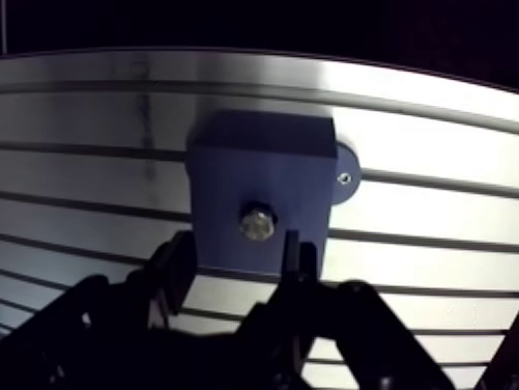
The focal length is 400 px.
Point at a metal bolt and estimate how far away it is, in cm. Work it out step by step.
Pixel: (257, 225)
Edge pixels: (240, 224), (275, 224)
Size in the image = 275 - 240 = 35 px
Actual size: about 1.8 cm
Depth = focal length * actual size / size in the image = 400 * 1.8 / 35 = 20.6 cm
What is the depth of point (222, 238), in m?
0.21
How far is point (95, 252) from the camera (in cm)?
31.7
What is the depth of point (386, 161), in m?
0.27
